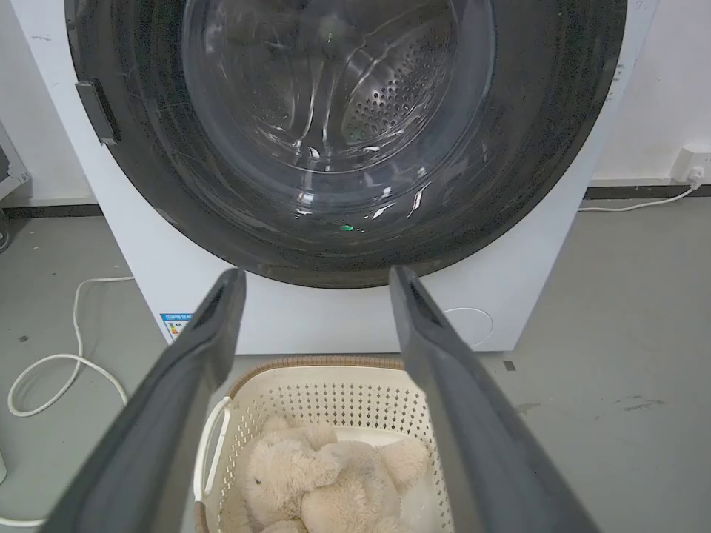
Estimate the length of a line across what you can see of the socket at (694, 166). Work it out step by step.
True size ≈ 10.8 cm
Edges: (686, 183), (706, 144)
Size in pixels = sqrt((706 - 686)^2 + (183 - 144)^2) = 44 px
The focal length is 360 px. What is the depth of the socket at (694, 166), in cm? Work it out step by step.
Depth = focal length * true size / size in pixels = 360 * 10.8 / 44 = 88.4 cm
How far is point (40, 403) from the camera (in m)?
0.627
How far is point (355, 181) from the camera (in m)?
0.457
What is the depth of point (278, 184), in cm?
45.3
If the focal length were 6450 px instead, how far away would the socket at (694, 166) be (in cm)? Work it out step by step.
Depth = focal length * true size / size in pixels = 6450 * 10.8 / 44 = 1583.2 cm
